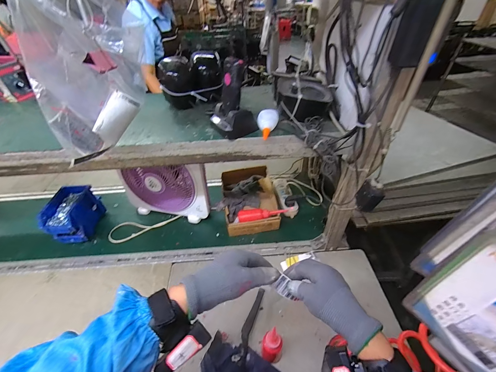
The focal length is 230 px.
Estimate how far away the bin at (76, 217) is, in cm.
78.4
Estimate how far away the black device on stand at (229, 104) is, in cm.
47.3
